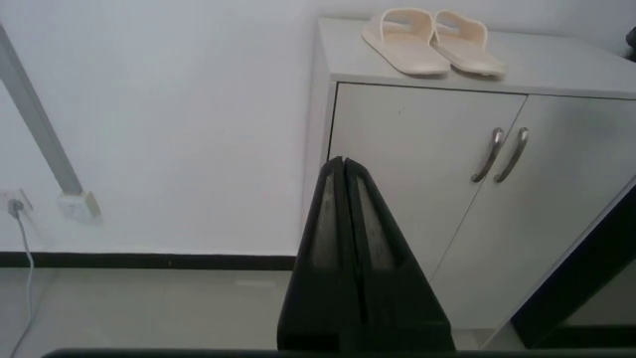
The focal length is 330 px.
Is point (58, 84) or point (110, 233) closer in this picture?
point (58, 84)

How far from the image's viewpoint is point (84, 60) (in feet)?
1.72

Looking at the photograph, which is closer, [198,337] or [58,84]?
[58,84]

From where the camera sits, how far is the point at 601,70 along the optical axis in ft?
1.42

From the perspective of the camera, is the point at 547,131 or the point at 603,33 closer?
the point at 547,131

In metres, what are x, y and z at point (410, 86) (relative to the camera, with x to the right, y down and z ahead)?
(0.100, -0.104, 0.342)

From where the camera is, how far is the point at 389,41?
1.206ft

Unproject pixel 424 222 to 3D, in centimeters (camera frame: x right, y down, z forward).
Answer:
(15.9, 5.7, 47.3)

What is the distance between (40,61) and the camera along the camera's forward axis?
52.1cm

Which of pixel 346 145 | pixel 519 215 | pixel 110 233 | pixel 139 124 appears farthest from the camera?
pixel 110 233

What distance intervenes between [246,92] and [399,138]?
1.045 feet

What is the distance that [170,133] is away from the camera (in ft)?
2.02

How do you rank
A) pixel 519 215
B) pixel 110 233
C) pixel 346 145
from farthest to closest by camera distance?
pixel 110 233 → pixel 519 215 → pixel 346 145

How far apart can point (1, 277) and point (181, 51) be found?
2.428ft

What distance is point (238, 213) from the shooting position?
2.446 feet

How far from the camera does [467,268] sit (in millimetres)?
552

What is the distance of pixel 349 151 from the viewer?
1.252ft

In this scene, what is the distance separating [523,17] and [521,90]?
303 millimetres

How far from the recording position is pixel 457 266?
1.784 feet

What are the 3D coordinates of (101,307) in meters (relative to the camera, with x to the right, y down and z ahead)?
(-0.506, 0.292, 0.750)

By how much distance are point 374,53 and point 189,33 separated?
317 millimetres

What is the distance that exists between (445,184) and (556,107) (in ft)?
0.51

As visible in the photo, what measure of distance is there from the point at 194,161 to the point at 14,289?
1.851ft
